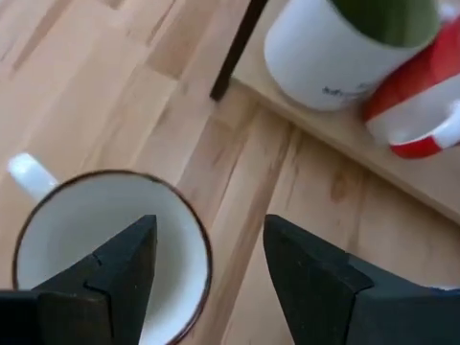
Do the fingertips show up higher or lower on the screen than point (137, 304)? In the picture, the fingertips appear higher than point (137, 304).
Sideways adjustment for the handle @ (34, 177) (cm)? 9.1 cm to the left, approximately.
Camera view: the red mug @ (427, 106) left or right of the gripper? Right, judging by the image.
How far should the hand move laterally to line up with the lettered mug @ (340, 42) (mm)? Around 93 mm to the right.
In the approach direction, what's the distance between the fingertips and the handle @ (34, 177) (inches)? About 2.3 in.
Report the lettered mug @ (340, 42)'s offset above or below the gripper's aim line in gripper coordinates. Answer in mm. The gripper should go 68 mm up.
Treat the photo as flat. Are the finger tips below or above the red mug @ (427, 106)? In the photo, the finger tips are below the red mug @ (427, 106).
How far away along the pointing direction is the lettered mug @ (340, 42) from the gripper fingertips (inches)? Approximately 5.0 in.
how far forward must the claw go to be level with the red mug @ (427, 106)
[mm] The red mug @ (427, 106) is 122 mm ahead.
